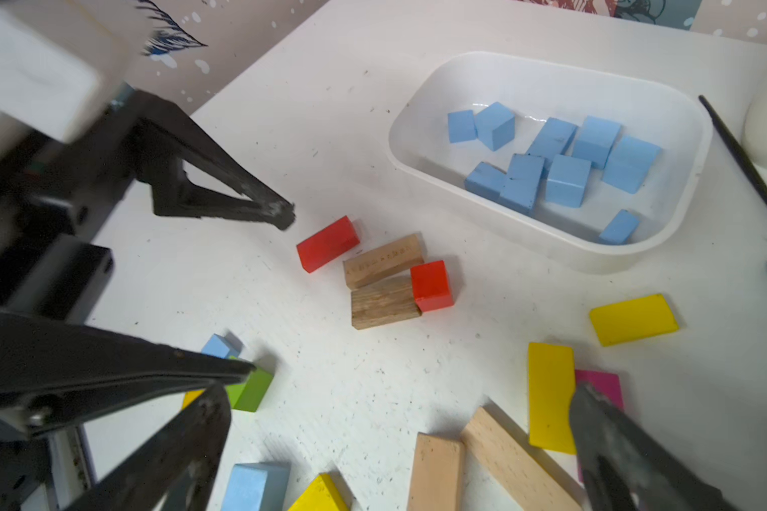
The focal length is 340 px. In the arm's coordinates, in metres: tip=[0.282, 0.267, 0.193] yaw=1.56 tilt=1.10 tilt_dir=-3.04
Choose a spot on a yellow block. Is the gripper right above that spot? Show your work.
Yellow block: at (551, 359)
Going straight down, the gripper lands at: (455, 439)
Error right in the image ≈ 0.069 m
Error up in the image ≈ 0.042 m
Image right, in the arm's axes = (cos(yaw), sin(yaw)) = (cos(1.56), sin(1.56)) = (0.011, 1.000)
Image up, in the arm's axes = (-sin(yaw), cos(yaw)) = (-1.000, 0.011)
Move = error right × image right + error up × image up = 0.069 × (0.011, 1.000) + 0.042 × (-1.000, 0.011) = (-0.041, 0.069) m
Goal = tip + move = (0.282, 0.267) + (-0.041, 0.069) = (0.241, 0.336) m
Length of the move = √((-0.041)² + 0.069²) = 0.080 m
Lined up (within 0.02 m)? 0.080 ≥ 0.02, so no
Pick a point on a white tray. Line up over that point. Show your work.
White tray: at (541, 89)
Going straight down, the gripper lands at: (455, 439)
Error right in the image ≈ 0.115 m
Error up in the image ≈ 0.279 m
Image right, in the arm's axes = (cos(yaw), sin(yaw)) = (cos(1.56), sin(1.56)) = (0.011, 1.000)
Image up, in the arm's axes = (-sin(yaw), cos(yaw)) = (-1.000, 0.011)
Move = error right × image right + error up × image up = 0.115 × (0.011, 1.000) + 0.279 × (-1.000, 0.011) = (-0.278, 0.118) m
Goal = tip + move = (0.282, 0.267) + (-0.278, 0.118) = (0.004, 0.385) m
Length of the move = √((-0.278)² + 0.118²) = 0.302 m
Lined up already (within 0.02 m)? 0.302 ≥ 0.02, so no
